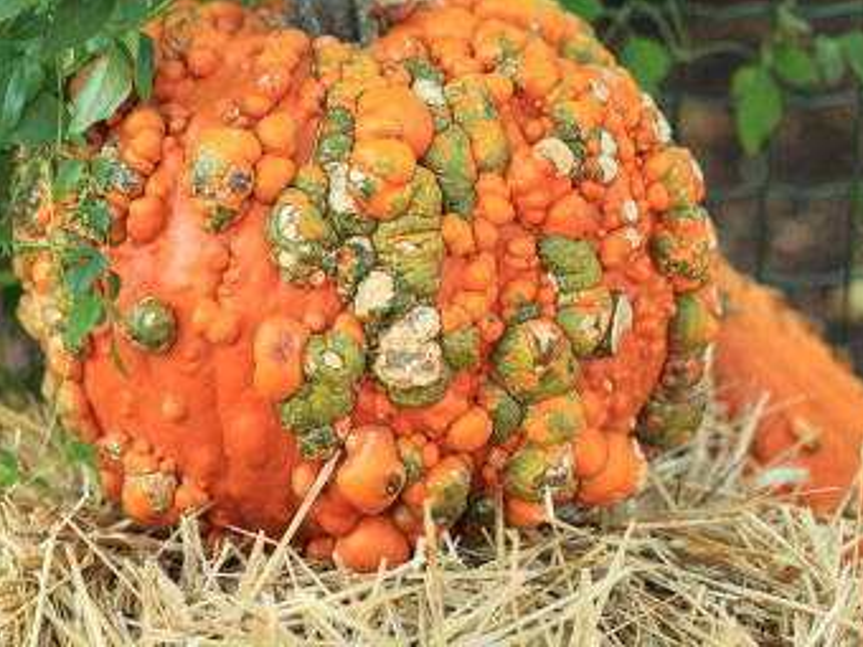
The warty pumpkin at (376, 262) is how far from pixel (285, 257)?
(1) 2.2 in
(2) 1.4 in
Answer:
2
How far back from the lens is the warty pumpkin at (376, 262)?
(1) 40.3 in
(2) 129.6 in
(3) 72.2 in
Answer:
1
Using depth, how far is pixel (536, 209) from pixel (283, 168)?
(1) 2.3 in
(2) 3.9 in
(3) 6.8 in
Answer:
2
